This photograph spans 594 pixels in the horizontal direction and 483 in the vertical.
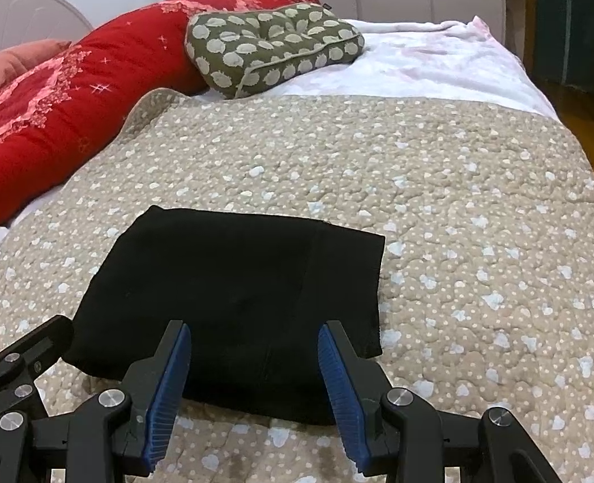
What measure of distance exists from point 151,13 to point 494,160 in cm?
73.3

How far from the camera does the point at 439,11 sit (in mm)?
1522

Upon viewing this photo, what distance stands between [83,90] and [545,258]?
2.370 ft

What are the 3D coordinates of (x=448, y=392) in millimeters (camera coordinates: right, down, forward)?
(105, 100, 206)

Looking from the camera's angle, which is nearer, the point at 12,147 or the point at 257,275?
the point at 257,275

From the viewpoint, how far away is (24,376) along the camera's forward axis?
0.311 feet

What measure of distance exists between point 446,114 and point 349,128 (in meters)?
0.161

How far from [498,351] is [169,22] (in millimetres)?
802

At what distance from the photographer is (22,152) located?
1.363 ft

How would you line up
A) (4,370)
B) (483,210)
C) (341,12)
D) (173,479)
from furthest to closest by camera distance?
(341,12) > (483,210) > (173,479) > (4,370)

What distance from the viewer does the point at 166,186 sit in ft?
1.419

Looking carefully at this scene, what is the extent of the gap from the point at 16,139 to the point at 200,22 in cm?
42.3

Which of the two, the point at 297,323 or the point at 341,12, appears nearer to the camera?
the point at 297,323

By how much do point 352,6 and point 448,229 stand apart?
6.218 ft

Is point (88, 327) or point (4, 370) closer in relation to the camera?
point (4, 370)

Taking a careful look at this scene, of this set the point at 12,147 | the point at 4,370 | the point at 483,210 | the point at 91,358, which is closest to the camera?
the point at 4,370

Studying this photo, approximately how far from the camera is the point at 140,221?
294 mm

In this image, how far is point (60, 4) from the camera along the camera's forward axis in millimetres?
1122

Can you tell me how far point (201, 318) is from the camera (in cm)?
21.9

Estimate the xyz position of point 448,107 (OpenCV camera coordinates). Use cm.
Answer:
(25.1, -21.1, 50.0)

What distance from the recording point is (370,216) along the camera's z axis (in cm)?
34.6

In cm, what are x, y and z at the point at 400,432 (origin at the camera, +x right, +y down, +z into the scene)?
(2.6, 4.4, 7.1)

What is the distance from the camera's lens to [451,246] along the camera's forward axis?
0.994ft
